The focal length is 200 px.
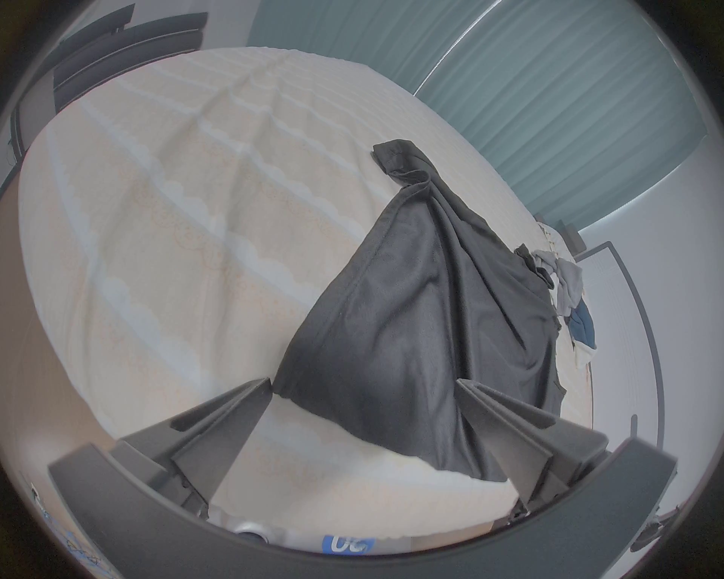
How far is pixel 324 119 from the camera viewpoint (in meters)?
0.21

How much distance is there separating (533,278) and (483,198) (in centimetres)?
22.7

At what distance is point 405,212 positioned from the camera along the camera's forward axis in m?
0.20

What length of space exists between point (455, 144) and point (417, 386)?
2.633 feet

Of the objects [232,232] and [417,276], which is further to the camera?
[417,276]

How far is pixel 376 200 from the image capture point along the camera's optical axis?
0.19 m

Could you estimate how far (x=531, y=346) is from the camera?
0.26 meters

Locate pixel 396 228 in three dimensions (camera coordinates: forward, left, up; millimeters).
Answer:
(181, -34, 58)

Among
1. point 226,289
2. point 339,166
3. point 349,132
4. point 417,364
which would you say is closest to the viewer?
point 226,289

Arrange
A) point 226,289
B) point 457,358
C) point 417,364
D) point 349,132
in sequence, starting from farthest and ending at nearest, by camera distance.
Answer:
point 349,132
point 457,358
point 417,364
point 226,289

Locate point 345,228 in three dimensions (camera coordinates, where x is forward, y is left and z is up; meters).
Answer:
(0.154, 0.013, 0.049)

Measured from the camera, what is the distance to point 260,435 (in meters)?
0.08

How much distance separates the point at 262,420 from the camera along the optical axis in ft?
0.27

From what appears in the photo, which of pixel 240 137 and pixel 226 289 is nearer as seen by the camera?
pixel 226 289

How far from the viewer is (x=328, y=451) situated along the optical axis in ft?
0.29

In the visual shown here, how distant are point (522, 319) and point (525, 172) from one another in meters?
1.51

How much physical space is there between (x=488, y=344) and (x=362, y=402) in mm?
164

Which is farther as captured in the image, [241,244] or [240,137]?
[240,137]

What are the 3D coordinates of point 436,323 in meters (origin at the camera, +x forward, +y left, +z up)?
(0.162, -0.066, -0.030)

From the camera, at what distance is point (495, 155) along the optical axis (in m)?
1.05

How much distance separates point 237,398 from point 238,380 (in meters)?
0.03

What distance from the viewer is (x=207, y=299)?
0.09 m

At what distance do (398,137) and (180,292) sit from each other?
0.39m
